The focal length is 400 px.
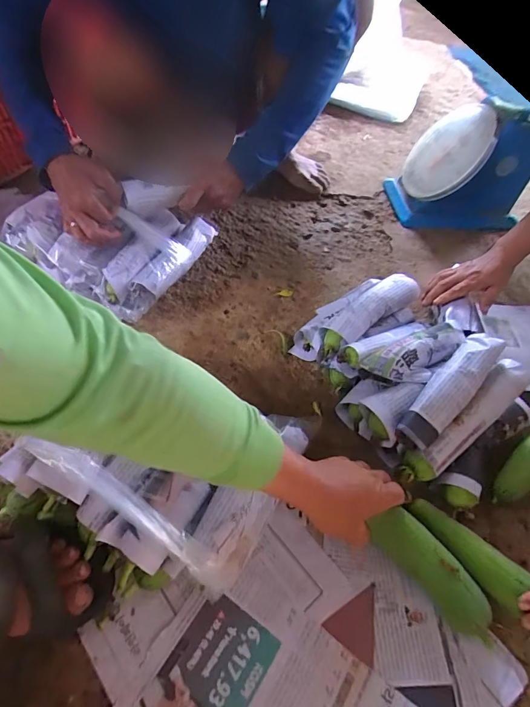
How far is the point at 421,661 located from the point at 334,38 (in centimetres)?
89.8

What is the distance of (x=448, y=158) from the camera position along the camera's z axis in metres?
0.87

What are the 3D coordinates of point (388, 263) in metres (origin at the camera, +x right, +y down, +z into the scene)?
(0.258, -0.188, 0.840)

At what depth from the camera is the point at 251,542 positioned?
1.579 feet

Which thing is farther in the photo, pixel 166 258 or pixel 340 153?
pixel 340 153

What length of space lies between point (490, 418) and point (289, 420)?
0.891ft

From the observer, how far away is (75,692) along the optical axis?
42.1 centimetres

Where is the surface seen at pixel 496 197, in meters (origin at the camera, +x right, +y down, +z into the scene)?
(0.505, -0.340, 0.877)

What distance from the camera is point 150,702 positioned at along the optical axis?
417 millimetres

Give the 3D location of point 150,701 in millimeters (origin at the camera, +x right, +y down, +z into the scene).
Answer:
(-118, 361, 417)

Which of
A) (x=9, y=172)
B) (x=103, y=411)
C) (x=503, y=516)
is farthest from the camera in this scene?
(x=9, y=172)

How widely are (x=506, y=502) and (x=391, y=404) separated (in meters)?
0.21

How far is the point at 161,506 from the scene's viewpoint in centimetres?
43.9

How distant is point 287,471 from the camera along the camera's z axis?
388mm

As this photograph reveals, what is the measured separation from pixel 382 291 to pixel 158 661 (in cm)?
58.4

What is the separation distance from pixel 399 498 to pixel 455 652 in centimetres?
18.2

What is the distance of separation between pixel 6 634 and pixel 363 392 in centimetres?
50.7

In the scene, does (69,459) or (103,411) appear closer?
(103,411)

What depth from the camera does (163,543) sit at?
40.9 centimetres

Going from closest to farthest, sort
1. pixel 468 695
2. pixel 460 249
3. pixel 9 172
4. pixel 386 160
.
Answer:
1. pixel 468 695
2. pixel 460 249
3. pixel 9 172
4. pixel 386 160

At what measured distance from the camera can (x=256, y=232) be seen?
89.1 cm

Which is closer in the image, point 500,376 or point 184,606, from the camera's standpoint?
point 184,606

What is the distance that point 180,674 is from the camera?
430 mm
